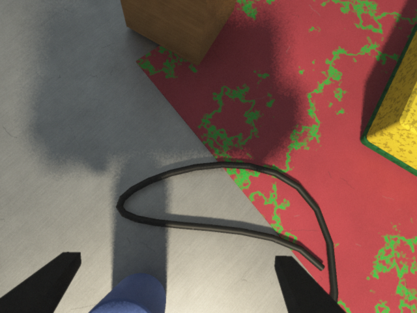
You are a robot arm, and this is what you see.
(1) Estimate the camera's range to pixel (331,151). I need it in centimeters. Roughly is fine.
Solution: Roughly 21 cm.
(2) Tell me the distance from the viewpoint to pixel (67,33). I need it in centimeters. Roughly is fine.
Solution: Roughly 21 cm.
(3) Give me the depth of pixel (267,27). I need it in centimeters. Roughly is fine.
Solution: Roughly 22 cm.
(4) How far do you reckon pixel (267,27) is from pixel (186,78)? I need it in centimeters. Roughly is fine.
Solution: Roughly 7 cm.
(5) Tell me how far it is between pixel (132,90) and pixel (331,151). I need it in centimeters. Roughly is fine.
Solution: Roughly 14 cm.
